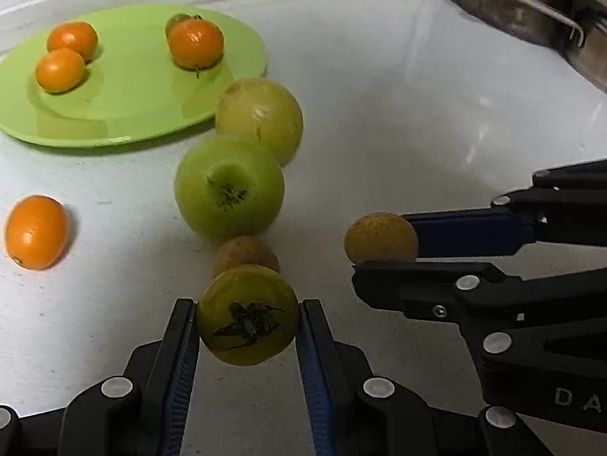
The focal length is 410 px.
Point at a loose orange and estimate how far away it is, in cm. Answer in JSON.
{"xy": [37, 230], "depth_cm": 16.9}
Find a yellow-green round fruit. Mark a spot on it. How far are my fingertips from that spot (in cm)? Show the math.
Where the fingertips would meet: pixel (245, 314), depth ≈ 13.1 cm
Yellow-green round fruit: pixel (261, 118), depth ≈ 20.8 cm
Ahead = object depth - fingertip depth = 20.8 - 13.1 = 7.7 cm
Right of the fingertips ≈ 0.8 cm
Down from the fingertips ≈ -8.0 cm
Distance = sqrt(ahead^2 + right^2 + down^2) = sqrt(7.7^2 + 0.8^2 + (-8.0)^2) = 11.1 cm
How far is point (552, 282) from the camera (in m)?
0.08
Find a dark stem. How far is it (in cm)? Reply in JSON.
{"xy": [248, 313], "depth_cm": 10.6}
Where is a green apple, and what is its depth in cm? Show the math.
Position in the image: (228, 187)
Edge pixels: (174, 179), (282, 200)
Span in the image = sqrt((282 - 174)^2 + (200 - 179)^2) = 110 px
Real span ≈ 4.8 cm
Distance = focal length * real span / span in the image = 410 * 4.8 / 110 = 17.9 cm
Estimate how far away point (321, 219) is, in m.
0.21
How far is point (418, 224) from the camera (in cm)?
15.3
